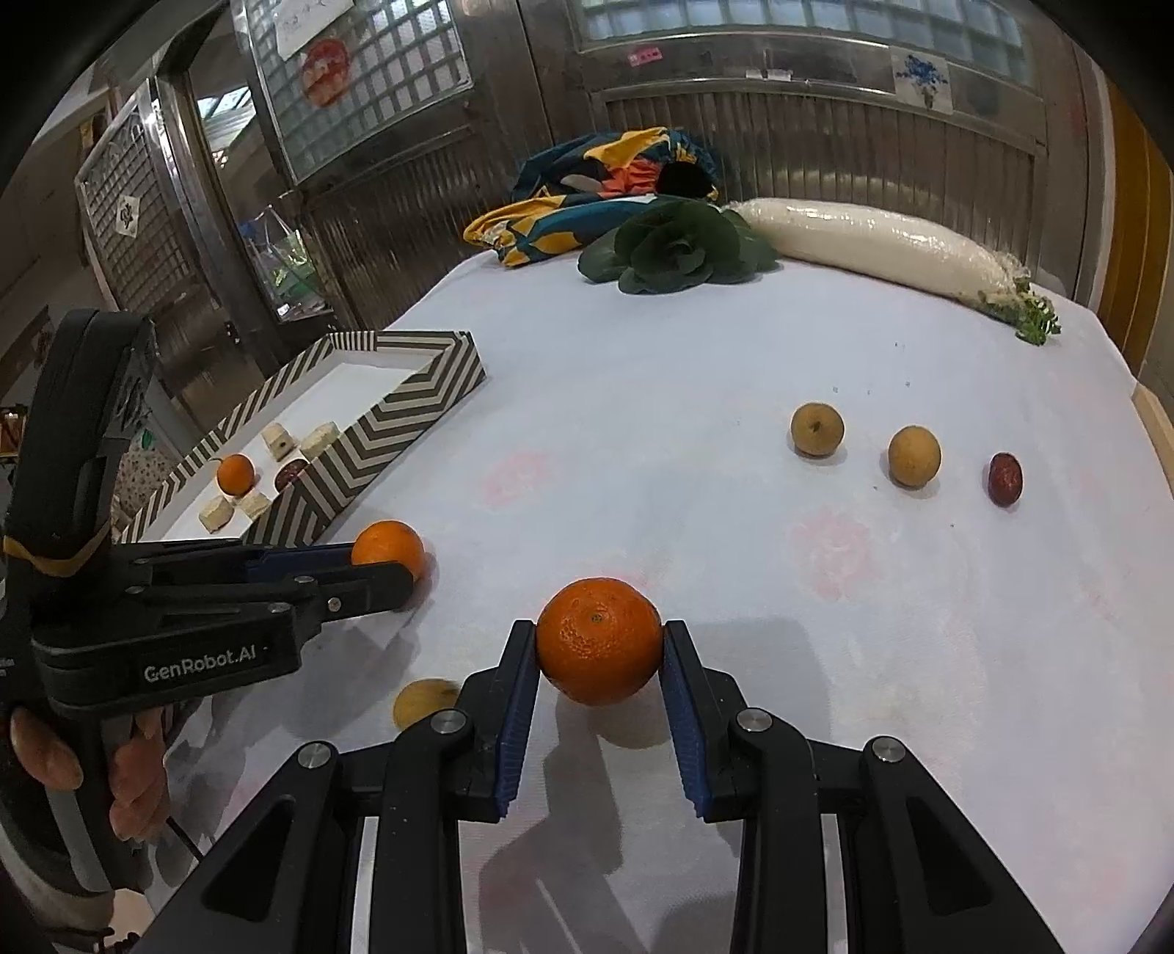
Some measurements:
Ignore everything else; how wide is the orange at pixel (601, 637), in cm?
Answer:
3.2
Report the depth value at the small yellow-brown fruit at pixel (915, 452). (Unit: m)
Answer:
0.154
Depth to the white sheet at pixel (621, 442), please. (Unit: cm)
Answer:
22.0
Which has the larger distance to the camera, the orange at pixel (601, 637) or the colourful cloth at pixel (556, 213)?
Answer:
colourful cloth
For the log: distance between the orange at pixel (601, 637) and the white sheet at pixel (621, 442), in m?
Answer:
0.133
